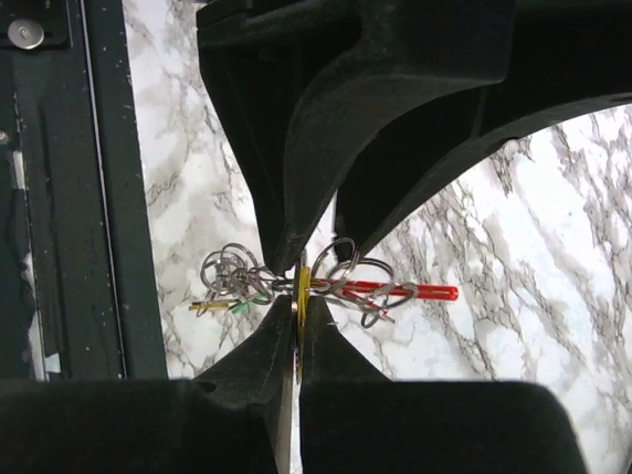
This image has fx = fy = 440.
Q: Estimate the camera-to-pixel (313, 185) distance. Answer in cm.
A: 11 cm.
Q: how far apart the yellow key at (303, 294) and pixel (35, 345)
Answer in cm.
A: 34 cm.
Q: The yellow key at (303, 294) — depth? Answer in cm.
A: 13 cm.
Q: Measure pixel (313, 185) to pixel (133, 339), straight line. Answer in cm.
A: 34 cm.
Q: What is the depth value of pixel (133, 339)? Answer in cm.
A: 38 cm.
